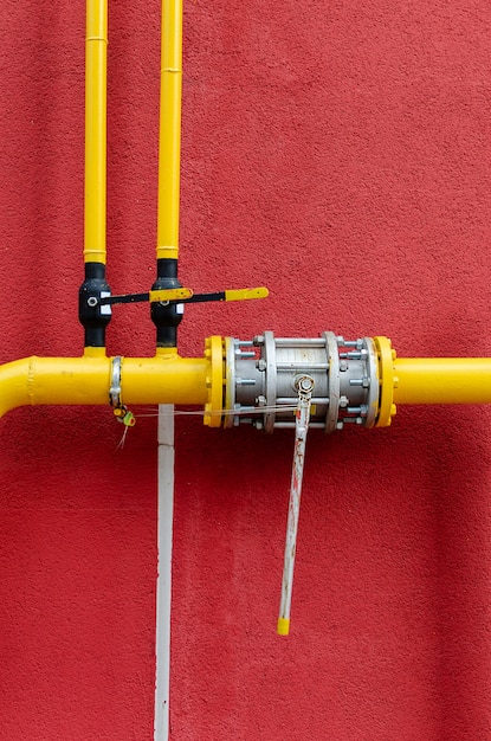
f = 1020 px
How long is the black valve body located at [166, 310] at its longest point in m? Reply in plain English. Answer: A ruler laid along the black valve body located at [166, 310] would read about 0.21 m.
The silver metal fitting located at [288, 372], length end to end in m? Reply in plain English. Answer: The maximum extent of the silver metal fitting located at [288, 372] is roughly 0.35 m.
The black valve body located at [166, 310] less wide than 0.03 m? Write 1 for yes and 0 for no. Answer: 0
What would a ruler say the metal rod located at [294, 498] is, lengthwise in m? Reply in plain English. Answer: The span of the metal rod located at [294, 498] along its longest direction is 0.60 m.
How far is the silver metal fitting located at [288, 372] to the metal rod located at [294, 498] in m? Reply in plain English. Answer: Measured in 3D, the distance from the silver metal fitting located at [288, 372] to the metal rod located at [294, 498] is 0.29 m.
